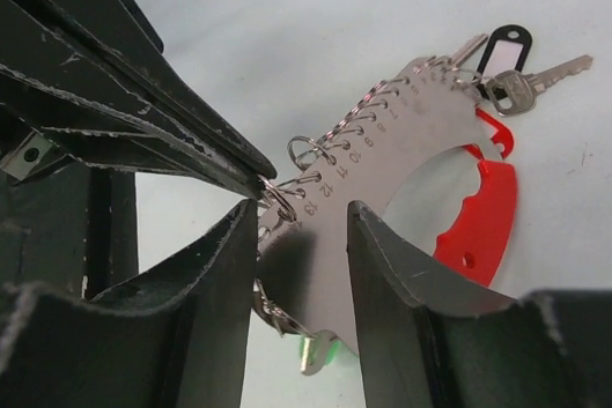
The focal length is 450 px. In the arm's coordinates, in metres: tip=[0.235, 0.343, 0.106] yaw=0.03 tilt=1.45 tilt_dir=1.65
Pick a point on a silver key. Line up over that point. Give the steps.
Silver key: pixel (522, 87)
Where the gripper would land: (319, 228)
Gap right in the picture ≈ 0.089 m
Gap up in the picture ≈ 0.090 m
Picture right, in the arm's axes = (cos(yaw), sin(yaw)) = (cos(0.03), sin(0.03)) = (1.000, 0.030)
Picture up, in the arm's axes = (-sin(yaw), cos(yaw)) = (-0.030, 1.000)
Move = gap right * picture right + gap up * picture up = 0.089 * (1.000, 0.030) + 0.090 * (-0.030, 1.000) = (0.086, 0.093) m
New position = tip + move = (0.235, 0.343) + (0.086, 0.093) = (0.321, 0.436) m
Length of the move = sqrt(0.086^2 + 0.093^2) = 0.127 m
Lined up already (within 0.02 m)? 0.127 >= 0.02, so no
